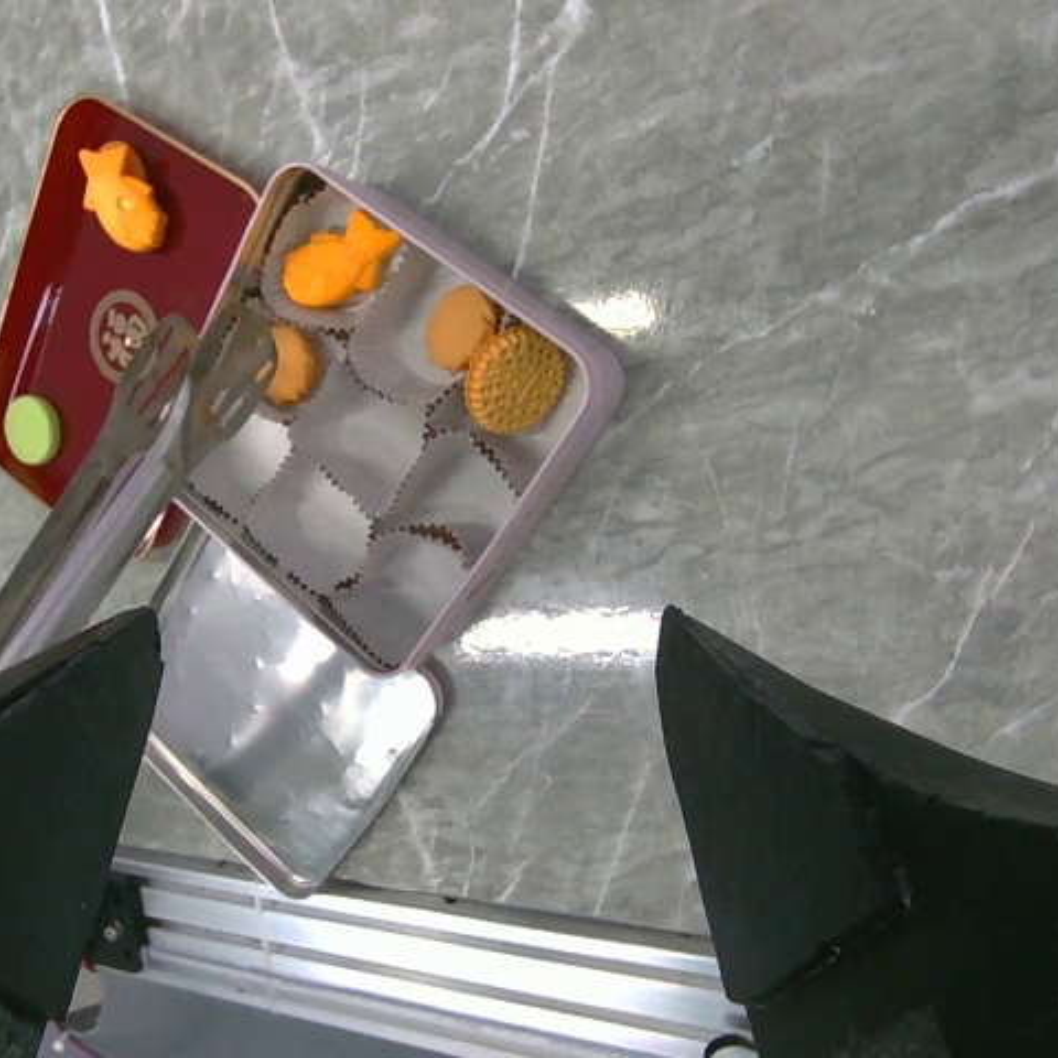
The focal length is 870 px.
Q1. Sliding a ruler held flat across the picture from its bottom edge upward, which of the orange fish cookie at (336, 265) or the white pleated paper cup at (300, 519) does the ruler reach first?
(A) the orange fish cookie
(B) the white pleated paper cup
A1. B

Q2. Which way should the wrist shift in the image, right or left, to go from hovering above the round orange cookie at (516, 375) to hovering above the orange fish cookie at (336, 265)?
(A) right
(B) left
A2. B

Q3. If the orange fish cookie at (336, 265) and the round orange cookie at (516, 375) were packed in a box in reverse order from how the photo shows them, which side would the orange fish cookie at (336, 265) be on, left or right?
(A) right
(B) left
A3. A

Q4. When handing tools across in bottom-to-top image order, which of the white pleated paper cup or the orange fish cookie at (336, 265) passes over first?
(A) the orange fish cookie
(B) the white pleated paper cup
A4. B

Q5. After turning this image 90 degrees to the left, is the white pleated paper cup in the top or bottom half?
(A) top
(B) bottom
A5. B

